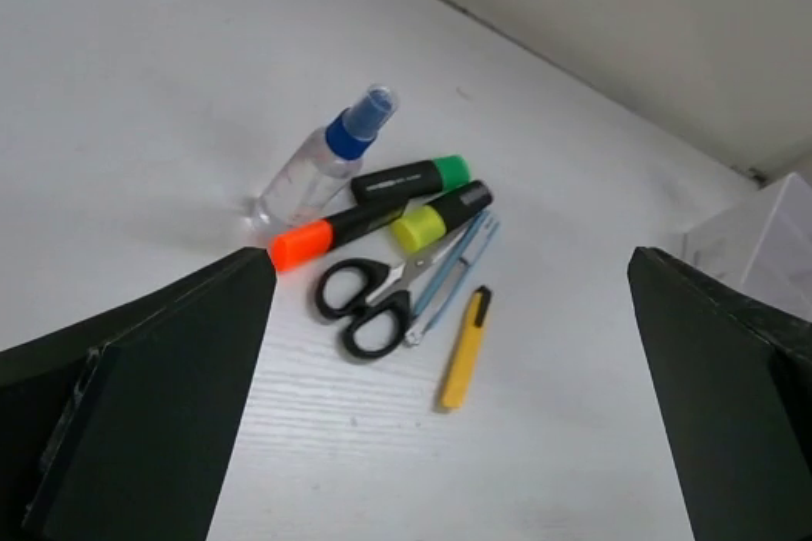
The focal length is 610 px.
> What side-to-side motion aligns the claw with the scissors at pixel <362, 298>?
left 6.1 cm
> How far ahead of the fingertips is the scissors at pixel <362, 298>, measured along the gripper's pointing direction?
10.3 cm
